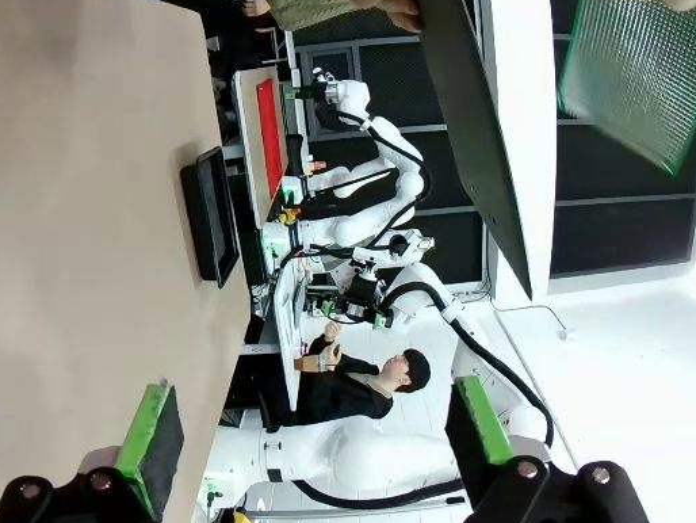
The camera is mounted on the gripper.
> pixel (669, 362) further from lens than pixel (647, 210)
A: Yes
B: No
B
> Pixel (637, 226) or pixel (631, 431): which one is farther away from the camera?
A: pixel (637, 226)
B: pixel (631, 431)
A
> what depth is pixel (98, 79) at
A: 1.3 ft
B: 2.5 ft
A
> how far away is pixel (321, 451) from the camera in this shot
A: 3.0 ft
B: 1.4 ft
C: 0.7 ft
A
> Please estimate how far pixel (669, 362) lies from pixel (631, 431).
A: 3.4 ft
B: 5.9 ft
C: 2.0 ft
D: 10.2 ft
A
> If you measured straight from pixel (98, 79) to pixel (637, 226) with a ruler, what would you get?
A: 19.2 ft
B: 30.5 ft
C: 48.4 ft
A
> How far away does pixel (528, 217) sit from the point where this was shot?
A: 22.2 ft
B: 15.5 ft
B
